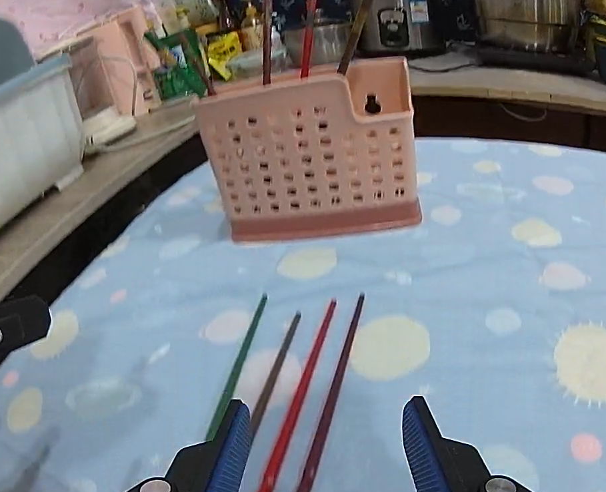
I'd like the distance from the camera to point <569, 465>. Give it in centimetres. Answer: 15.8 centimetres
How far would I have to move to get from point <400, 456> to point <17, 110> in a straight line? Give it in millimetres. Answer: 550 millimetres
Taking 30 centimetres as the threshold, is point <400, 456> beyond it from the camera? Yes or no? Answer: No
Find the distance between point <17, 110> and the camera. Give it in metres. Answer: 0.412 metres
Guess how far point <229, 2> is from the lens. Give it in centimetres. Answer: 125.4 centimetres
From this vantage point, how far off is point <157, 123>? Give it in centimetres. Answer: 70.8 centimetres
